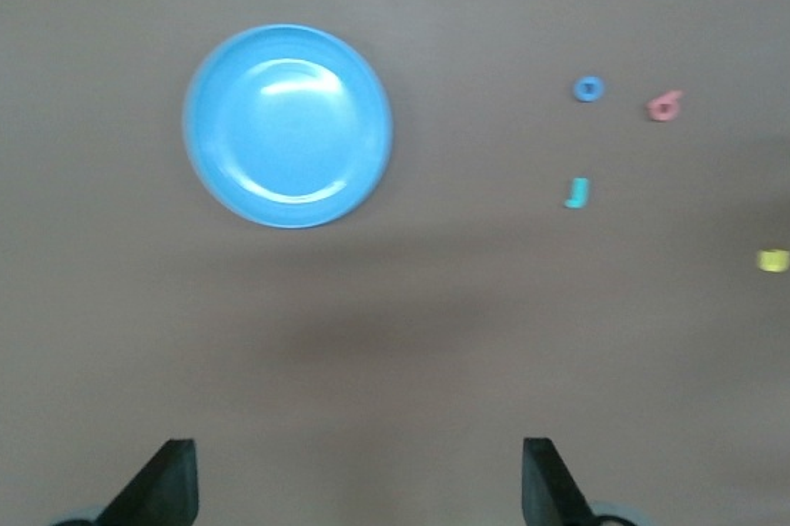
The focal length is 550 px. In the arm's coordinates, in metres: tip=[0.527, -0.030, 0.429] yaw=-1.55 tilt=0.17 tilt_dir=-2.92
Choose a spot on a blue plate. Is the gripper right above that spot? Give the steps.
Blue plate: pixel (285, 117)
Spot straight below the gripper: (372, 198)
Error right in the picture: about -0.085 m
Error up in the picture: about 0.085 m
Picture right, in the arm's axes = (cos(yaw), sin(yaw)) = (cos(-1.55), sin(-1.55)) = (0.021, -1.000)
Picture up, in the arm's axes = (-sin(yaw), cos(yaw)) = (1.000, 0.021)
Move = error right * picture right + error up * picture up = -0.085 * (0.021, -1.000) + 0.085 * (1.000, 0.021) = (0.083, 0.087) m
New position = tip + move = (0.527, -0.030) + (0.083, 0.087) = (0.610, 0.057) m
Distance to move = sqrt(0.083^2 + 0.087^2) = 0.120 m
Lined up (within 0.02 m)? 0.120 >= 0.02, so no
